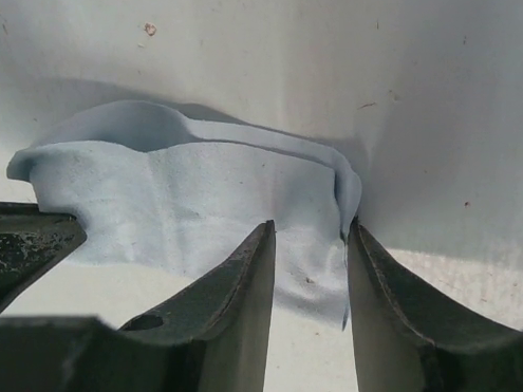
Query: How much approach distance remains between the fingertips and the small pale blue cleaning cloth @ (170, 182), in m?
Result: 0.017 metres
Query: What lateral offset separates the small pale blue cleaning cloth @ (170, 182) from the gripper's fingertips?
[A] left 0.048 metres
[B] right 0.048 metres
Result: A
